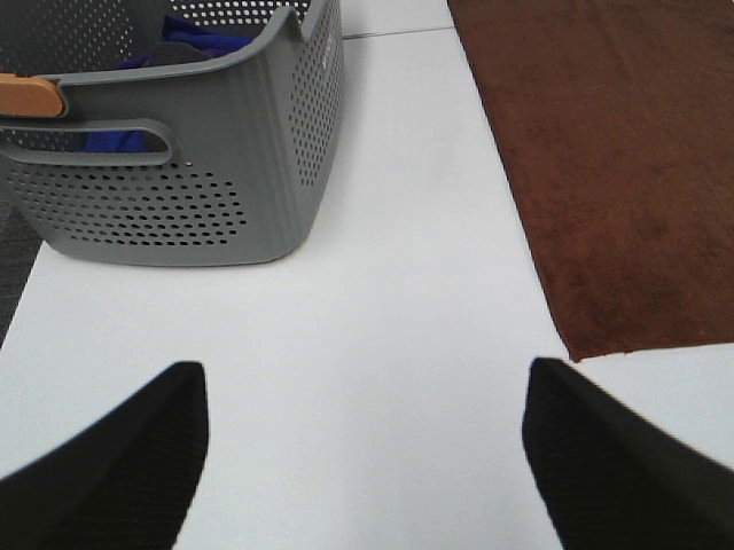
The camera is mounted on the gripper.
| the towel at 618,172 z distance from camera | 507 millimetres |
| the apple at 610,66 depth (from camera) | Can't see any apple |
